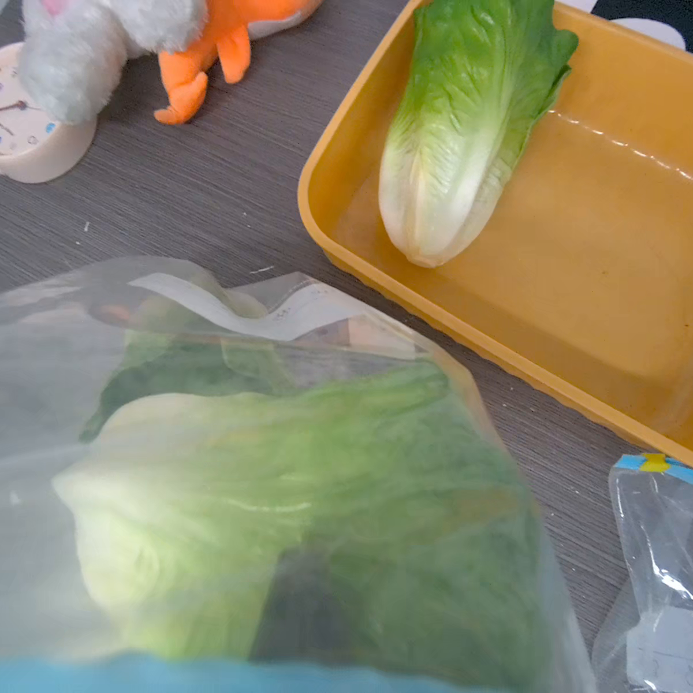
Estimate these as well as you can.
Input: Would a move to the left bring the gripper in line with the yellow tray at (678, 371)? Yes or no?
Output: no
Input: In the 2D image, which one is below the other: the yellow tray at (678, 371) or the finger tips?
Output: the finger tips
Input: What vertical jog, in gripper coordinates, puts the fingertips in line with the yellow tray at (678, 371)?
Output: down by 5.6 centimeters
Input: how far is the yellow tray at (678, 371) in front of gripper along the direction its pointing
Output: ~19.5 centimeters
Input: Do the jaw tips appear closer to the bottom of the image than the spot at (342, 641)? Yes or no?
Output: no
